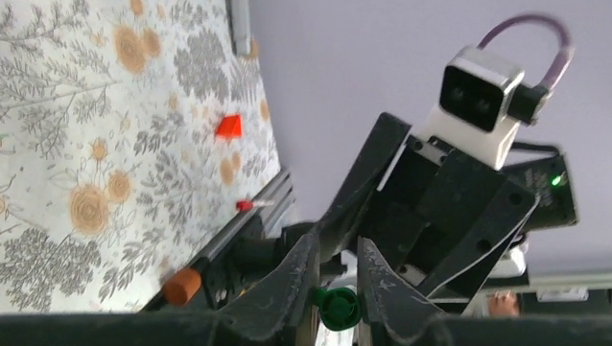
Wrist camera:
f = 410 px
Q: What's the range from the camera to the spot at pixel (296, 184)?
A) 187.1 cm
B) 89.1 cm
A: B)
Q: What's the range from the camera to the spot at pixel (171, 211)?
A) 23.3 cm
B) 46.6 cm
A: B)
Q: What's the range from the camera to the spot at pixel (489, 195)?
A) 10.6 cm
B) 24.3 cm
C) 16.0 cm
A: B)
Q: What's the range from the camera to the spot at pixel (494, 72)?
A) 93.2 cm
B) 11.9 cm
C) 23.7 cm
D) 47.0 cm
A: C)
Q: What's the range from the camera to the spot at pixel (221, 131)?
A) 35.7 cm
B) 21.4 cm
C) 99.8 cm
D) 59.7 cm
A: D)
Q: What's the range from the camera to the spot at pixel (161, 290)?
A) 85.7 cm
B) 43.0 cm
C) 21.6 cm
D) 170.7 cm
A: B)
